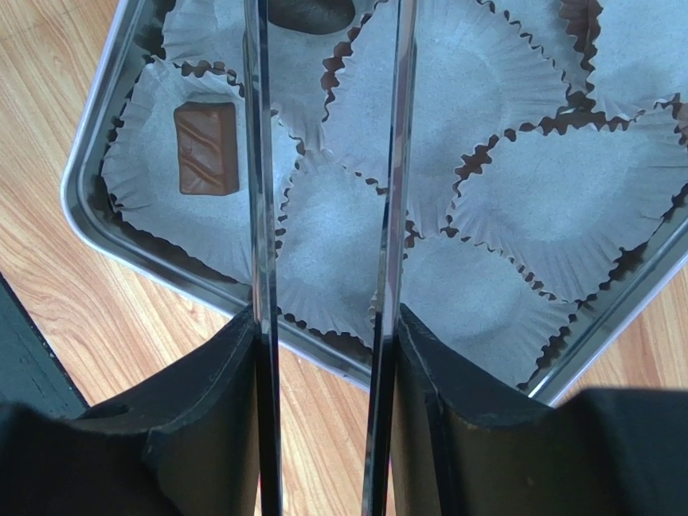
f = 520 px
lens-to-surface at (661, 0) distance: 15.6 centimetres.
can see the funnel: No.
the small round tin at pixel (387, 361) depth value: No small round tin in this image.
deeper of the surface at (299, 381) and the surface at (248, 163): The surface at (299, 381).
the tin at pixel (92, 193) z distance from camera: 17.9 centimetres.
